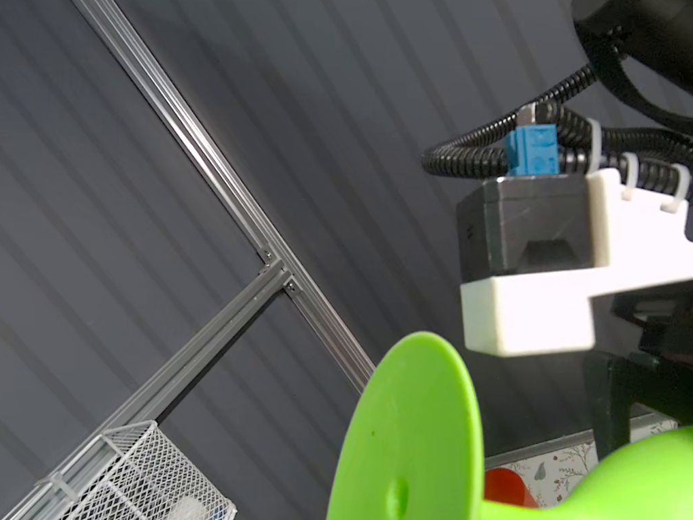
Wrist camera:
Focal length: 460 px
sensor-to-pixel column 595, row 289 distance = 4 inches
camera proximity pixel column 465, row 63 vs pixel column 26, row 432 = Pixel column 26, row 432
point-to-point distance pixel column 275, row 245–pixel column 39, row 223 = 13 inches
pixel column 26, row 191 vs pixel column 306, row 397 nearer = Pixel column 26, row 191
